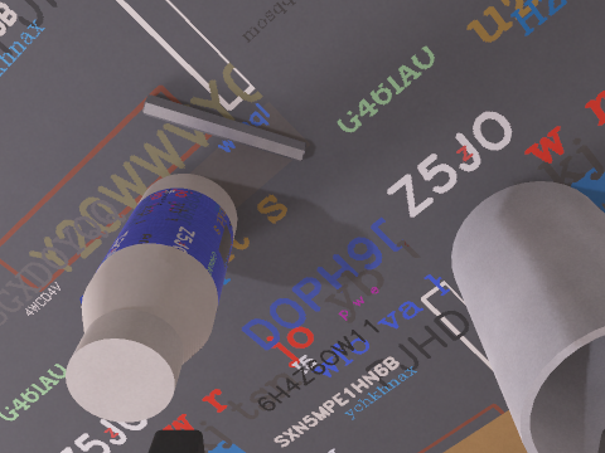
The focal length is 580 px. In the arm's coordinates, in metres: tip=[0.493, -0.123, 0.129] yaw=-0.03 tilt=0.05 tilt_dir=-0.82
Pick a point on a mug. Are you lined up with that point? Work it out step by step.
Mug: pixel (577, 292)
Going straight down, the gripper lands at: (346, 137)
Error right in the image ~ 0.069 m
Error up in the image ~ -0.026 m
Image right, in the arm's axes = (cos(yaw), sin(yaw)) = (cos(-0.03), sin(-0.03)) = (1.000, -0.030)
Image up, in the arm's axes = (-sin(yaw), cos(yaw)) = (0.030, 1.000)
Move = error right * image right + error up * image up = 0.069 * (1.000, -0.030) + (-0.026) * (0.030, 1.000) = (0.068, -0.028) m
Target = tip + move = (0.493, -0.123) + (0.068, -0.028) = (0.561, -0.151) m
Distance to move = sqrt(0.068**2 + (-0.028)**2) = 0.074 m
Lined up (within 0.02 m)? 0.074 >= 0.02, so no
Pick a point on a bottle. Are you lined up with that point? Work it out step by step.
Bottle: pixel (153, 298)
Going straight down, the gripper lands at: (346, 137)
Error right in the image ~ -0.062 m
Error up in the image ~ -0.022 m
Image right, in the arm's axes = (cos(yaw), sin(yaw)) = (cos(-0.03), sin(-0.03)) = (1.000, -0.030)
Image up, in the arm's axes = (-sin(yaw), cos(yaw)) = (0.030, 1.000)
Move = error right * image right + error up * image up = -0.062 * (1.000, -0.030) + (-0.022) * (0.030, 1.000) = (-0.063, -0.020) m
Target = tip + move = (0.493, -0.123) + (-0.063, -0.020) = (0.430, -0.143) m
Distance to move = sqrt((-0.063)**2 + (-0.020)**2) = 0.066 m
Lined up (within 0.02 m)? 0.066 >= 0.02, so no
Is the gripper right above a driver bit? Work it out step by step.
Driver bit: pixel (223, 127)
Going straight down, the gripper lands at: (346, 137)
Error right in the image ~ -0.048 m
Error up in the image ~ 0.008 m
Image right, in the arm's axes = (cos(yaw), sin(yaw)) = (cos(-0.03), sin(-0.03)) = (1.000, -0.030)
Image up, in the arm's axes = (-sin(yaw), cos(yaw)) = (0.030, 1.000)
Move = error right * image right + error up * image up = -0.048 * (1.000, -0.030) + 0.008 * (0.030, 1.000) = (-0.048, 0.009) m
Target = tip + move = (0.493, -0.123) + (-0.048, 0.009) = (0.445, -0.114) m
Distance to move = sqrt((-0.048)**2 + 0.009**2) = 0.049 m
Lined up (within 0.02 m)? 0.049 >= 0.02, so no
